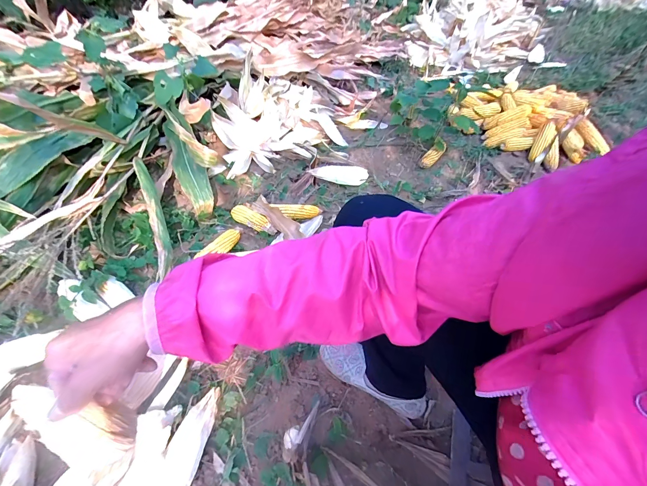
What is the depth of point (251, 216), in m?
0.94
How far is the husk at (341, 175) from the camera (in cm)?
108.2
